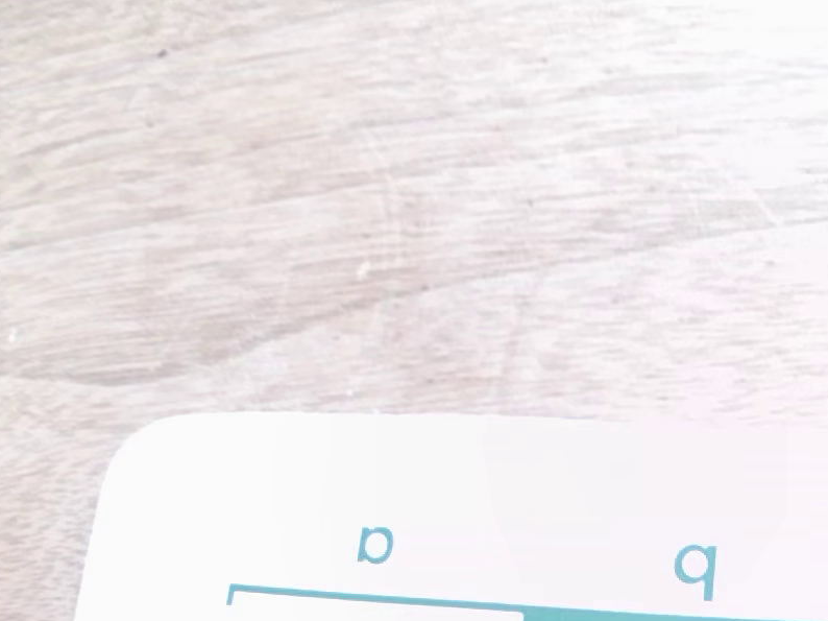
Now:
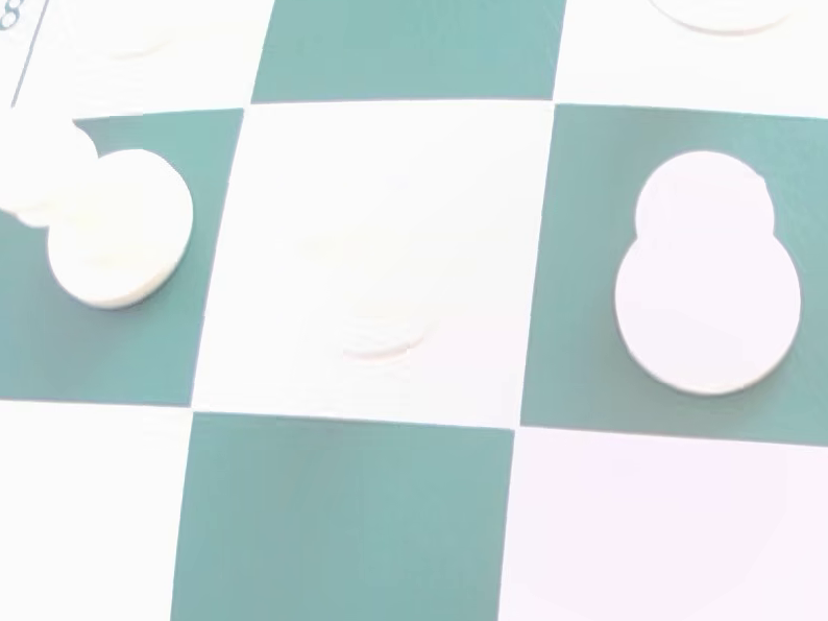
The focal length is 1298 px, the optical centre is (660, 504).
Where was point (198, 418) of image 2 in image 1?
out of view
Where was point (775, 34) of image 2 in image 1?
out of view
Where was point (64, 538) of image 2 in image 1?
out of view
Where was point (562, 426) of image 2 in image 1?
out of view
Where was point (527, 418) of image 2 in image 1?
out of view
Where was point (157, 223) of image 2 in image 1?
out of view
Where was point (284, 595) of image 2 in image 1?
out of view
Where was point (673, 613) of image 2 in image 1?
out of view
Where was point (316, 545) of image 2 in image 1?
out of view
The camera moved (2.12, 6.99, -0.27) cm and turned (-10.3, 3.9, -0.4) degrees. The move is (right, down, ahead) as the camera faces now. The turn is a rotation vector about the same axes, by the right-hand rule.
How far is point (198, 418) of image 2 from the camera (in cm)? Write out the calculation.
In image 1: out of view, so can't triangulate
Depth ≈ 13.5 cm
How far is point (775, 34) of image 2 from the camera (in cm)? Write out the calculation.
In image 1: out of view, so can't triangulate
Depth ≈ 13.8 cm
